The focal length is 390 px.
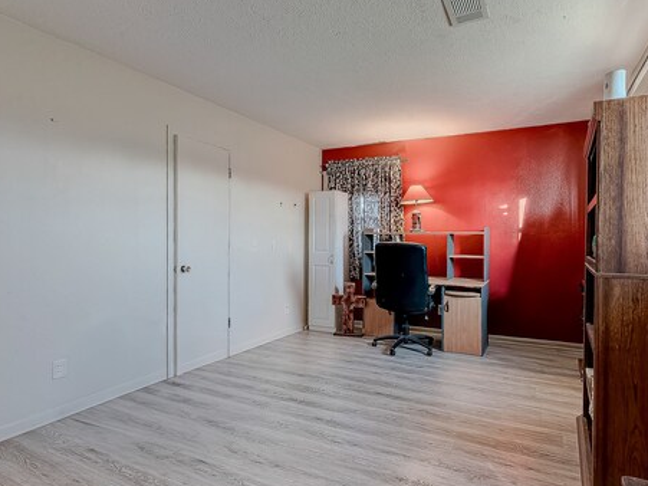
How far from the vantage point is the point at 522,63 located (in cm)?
271

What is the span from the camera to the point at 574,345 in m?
3.93

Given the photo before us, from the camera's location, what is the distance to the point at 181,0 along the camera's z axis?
2176 millimetres

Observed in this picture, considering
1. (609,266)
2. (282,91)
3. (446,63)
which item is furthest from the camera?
(282,91)

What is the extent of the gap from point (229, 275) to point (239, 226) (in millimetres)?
514

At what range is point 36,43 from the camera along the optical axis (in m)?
2.56

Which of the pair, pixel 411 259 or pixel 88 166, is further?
pixel 411 259

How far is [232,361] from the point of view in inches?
147

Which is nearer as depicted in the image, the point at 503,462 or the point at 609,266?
the point at 609,266

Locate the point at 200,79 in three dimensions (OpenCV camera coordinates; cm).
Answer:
(-97, -130, 321)

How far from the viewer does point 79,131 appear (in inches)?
109

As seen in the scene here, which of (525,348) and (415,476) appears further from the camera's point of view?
(525,348)

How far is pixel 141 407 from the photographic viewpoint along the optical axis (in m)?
2.73

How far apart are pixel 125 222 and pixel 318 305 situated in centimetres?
263

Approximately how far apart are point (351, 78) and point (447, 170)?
6.76 feet

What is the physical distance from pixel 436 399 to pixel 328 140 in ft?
11.2

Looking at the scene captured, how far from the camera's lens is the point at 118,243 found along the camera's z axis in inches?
117

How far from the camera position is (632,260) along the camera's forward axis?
4.82ft

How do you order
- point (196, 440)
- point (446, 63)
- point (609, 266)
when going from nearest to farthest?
1. point (609, 266)
2. point (196, 440)
3. point (446, 63)

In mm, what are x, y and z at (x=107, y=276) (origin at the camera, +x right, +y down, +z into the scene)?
(-1545, 247, 2895)

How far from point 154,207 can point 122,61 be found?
1.07 m

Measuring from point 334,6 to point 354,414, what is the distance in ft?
8.06

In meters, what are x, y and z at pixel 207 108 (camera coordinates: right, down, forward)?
(-1.06, -1.24, 3.70)
